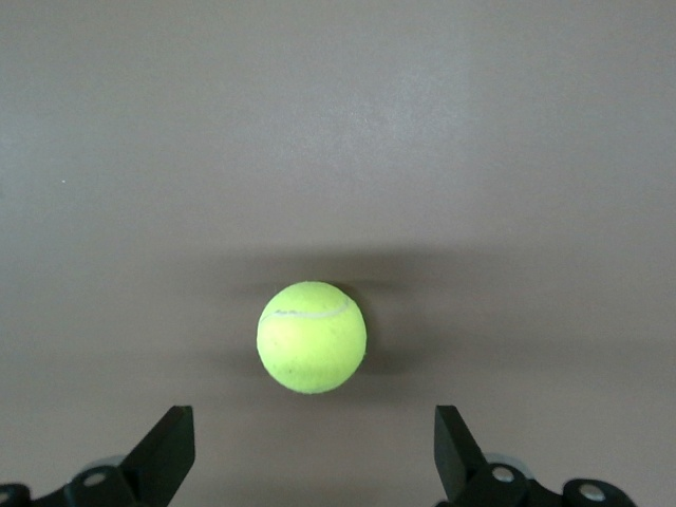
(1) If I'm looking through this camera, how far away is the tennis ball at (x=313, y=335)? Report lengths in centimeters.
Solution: 24.0 centimeters.
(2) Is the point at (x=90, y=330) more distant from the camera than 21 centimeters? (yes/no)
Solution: Yes.
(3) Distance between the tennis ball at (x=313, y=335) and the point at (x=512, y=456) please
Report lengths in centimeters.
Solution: 17.4 centimeters.
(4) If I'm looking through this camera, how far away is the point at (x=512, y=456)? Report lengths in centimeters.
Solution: 28.8 centimeters.
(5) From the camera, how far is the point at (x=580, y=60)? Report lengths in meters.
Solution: 0.239 meters.
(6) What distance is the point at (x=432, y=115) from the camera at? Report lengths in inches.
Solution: 9.9 inches.
